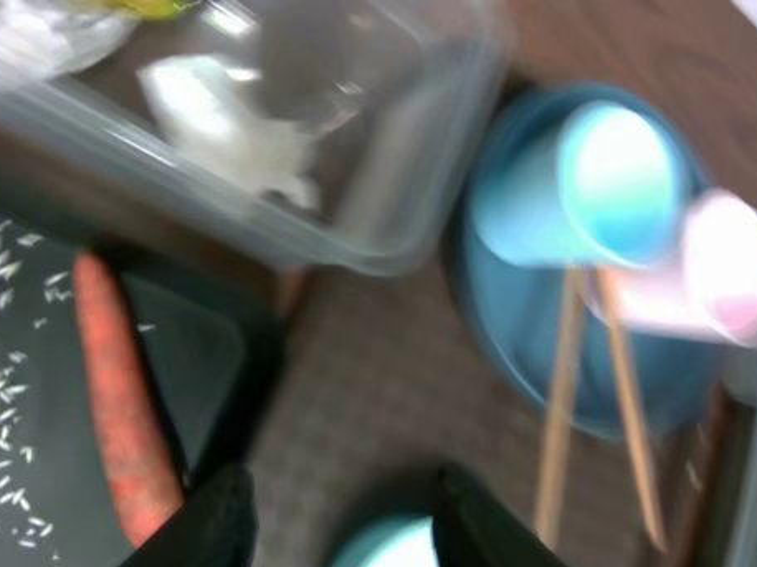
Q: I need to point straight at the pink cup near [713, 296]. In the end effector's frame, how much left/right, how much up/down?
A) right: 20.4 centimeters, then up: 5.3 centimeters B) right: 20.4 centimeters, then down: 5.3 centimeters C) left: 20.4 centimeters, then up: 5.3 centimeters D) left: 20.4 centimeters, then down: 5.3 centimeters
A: B
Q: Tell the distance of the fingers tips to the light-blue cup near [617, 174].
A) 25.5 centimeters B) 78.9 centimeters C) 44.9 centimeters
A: A
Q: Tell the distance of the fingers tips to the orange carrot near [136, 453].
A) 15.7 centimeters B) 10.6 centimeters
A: A
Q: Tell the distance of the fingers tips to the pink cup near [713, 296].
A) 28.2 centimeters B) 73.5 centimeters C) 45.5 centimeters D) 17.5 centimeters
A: A
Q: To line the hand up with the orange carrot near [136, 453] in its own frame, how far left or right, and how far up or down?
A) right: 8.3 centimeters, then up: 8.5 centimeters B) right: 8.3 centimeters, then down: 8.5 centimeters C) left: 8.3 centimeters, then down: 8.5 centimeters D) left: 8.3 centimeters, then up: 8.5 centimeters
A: C
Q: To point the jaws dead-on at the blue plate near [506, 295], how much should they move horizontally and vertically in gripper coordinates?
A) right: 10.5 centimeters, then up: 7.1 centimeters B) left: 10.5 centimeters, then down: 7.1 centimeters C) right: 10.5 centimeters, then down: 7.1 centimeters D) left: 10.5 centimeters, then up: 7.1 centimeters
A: C
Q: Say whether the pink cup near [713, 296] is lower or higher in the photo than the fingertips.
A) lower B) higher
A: B
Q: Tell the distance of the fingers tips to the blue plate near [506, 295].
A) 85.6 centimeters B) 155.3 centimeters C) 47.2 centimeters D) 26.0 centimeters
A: D
